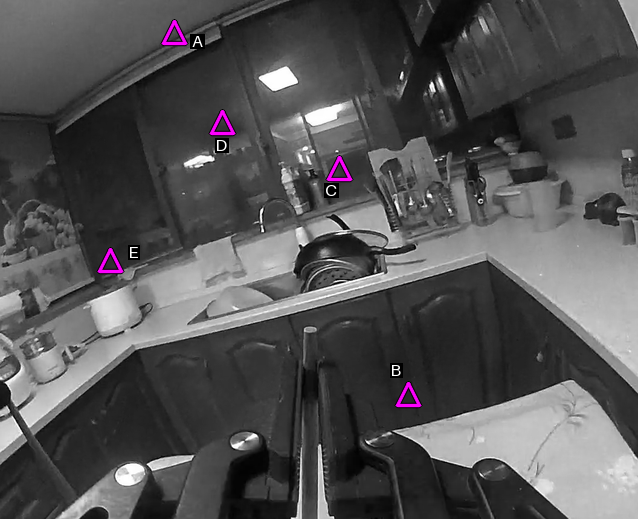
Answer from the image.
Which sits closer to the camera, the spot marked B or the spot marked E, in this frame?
spot marked B

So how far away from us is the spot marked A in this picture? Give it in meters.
1.68

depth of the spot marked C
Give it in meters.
1.83

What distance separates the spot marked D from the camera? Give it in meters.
1.88

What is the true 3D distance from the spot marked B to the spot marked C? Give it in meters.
1.12

